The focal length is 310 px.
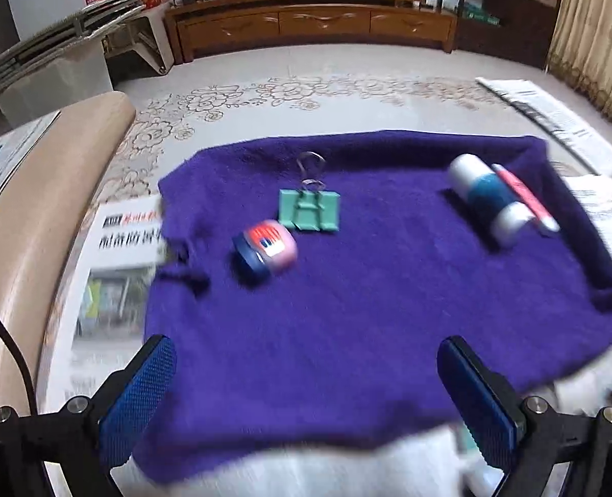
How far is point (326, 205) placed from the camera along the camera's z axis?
0.724 feet

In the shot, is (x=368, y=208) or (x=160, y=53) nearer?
(x=368, y=208)

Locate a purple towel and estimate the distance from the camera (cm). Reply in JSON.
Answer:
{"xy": [362, 301], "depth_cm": 19.2}

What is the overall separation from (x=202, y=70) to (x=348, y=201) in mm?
1717

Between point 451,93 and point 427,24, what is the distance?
1.78 meters

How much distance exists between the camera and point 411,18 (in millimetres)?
1517

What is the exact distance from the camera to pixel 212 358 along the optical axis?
0.533 feet

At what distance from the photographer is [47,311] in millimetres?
190

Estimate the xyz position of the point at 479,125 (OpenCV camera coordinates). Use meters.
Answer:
(0.220, -0.157, 0.334)

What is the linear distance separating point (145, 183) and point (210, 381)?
0.22m

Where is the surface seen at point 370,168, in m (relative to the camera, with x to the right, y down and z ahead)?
(0.056, -0.069, 0.262)

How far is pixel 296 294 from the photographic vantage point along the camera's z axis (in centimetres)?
19.7

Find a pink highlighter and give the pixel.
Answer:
[524, 199]

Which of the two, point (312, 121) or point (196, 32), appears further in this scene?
point (196, 32)

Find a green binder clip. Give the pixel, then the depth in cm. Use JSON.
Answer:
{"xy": [310, 210], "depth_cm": 22.3}

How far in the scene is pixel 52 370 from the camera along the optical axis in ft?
0.54

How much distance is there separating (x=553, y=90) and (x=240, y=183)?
255.8cm

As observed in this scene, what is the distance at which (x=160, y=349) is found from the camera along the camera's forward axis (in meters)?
0.10

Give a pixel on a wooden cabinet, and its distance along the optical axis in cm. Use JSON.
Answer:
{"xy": [313, 25], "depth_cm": 154.9}

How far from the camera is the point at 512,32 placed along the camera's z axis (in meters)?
1.59

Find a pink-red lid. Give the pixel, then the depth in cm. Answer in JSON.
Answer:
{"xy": [266, 250], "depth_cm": 19.6}

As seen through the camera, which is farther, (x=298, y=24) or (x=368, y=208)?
(x=298, y=24)
